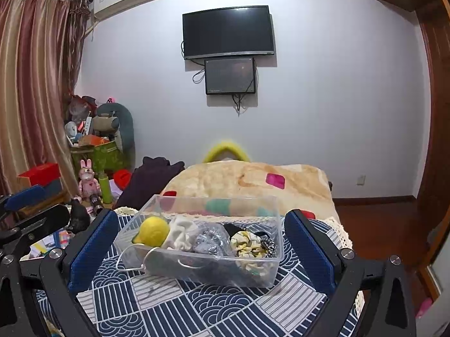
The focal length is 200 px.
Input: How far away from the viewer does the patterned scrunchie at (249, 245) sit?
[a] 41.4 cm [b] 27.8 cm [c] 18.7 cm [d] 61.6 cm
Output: b
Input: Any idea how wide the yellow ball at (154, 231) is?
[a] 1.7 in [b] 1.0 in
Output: a
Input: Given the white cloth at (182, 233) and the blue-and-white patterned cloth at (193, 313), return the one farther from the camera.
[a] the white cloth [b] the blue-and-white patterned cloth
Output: a
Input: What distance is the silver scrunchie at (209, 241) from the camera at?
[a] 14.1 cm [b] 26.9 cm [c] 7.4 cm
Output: b
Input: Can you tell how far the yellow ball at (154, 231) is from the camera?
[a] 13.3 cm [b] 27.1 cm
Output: b
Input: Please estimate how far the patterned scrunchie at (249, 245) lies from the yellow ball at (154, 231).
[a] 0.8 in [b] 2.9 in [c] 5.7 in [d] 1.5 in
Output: c
